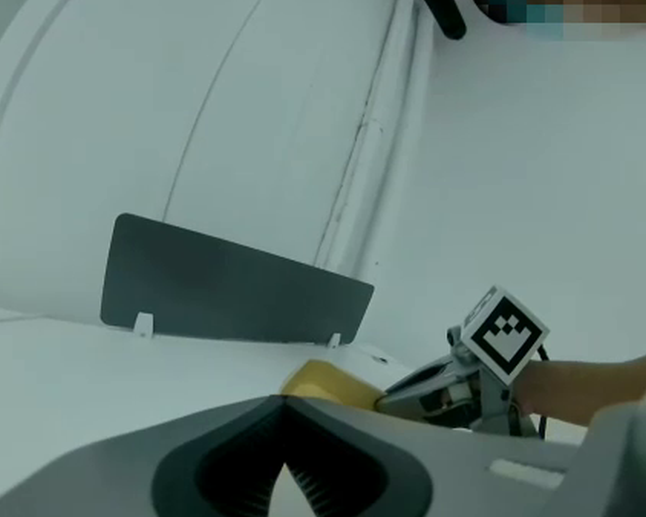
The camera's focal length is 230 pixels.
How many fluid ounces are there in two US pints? There are 32 US fluid ounces in two US pints.
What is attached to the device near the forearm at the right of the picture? A cube with a black-and-white marker
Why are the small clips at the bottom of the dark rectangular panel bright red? The clips aren't red; they are white.
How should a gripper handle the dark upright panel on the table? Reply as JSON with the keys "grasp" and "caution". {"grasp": "pinch the top edge gently", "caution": "avoid bending it or knocking it off its clips"}
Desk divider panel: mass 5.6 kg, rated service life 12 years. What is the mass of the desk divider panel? The desk divider panel has a mass of 5.6 kg.
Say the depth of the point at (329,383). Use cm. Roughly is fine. It's roughly 27cm from the lens.
